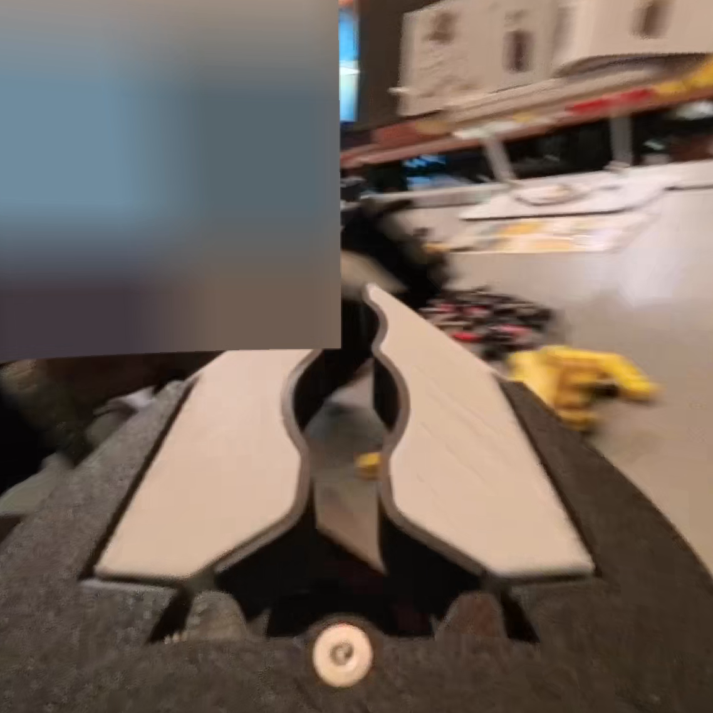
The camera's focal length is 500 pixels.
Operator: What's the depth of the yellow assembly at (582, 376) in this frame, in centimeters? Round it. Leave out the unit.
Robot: 21
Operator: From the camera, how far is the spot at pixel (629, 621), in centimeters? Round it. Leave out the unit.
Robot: 6
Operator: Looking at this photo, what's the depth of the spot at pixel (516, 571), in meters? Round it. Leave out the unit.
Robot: 0.07
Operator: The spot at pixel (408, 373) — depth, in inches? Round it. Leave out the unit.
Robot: 4
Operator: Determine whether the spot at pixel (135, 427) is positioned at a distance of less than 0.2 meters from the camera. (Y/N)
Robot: Y
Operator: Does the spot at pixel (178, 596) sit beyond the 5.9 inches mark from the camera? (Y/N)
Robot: N
